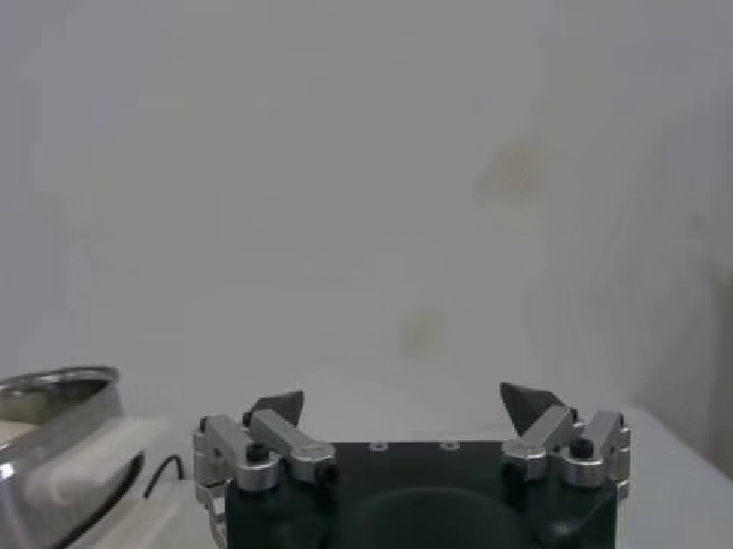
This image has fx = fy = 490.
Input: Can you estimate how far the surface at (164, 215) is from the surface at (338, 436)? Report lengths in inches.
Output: Close to 14.2 in.
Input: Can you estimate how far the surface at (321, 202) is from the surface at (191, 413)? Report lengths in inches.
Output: Close to 12.8 in.
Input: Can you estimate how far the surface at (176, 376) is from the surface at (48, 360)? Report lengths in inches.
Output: Close to 7.0 in.
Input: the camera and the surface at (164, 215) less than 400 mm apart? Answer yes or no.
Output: no
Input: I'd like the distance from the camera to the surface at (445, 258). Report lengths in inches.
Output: Somewhere near 24.6 in.
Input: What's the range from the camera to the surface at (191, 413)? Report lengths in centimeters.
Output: Close to 64.9 cm.
